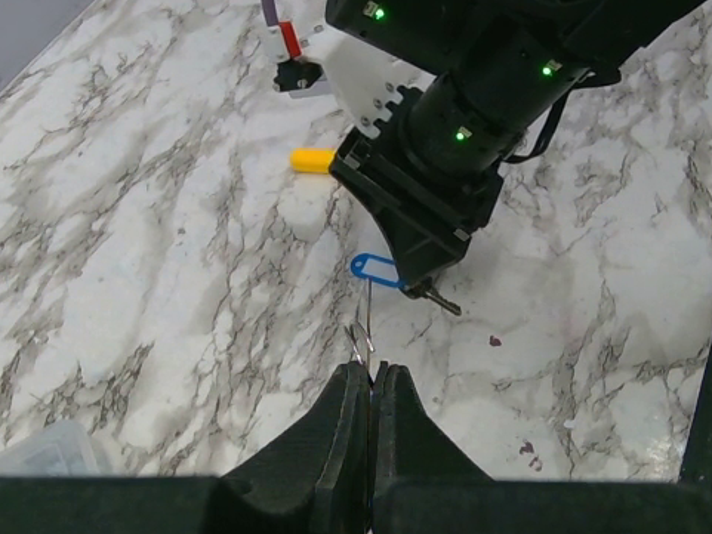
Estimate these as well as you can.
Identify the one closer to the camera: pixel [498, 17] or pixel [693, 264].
pixel [498, 17]
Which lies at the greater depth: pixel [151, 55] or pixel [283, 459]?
pixel [151, 55]
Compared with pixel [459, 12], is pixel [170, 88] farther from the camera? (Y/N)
Y.
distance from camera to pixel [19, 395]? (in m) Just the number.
0.442
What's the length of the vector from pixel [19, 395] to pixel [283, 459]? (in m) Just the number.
0.435
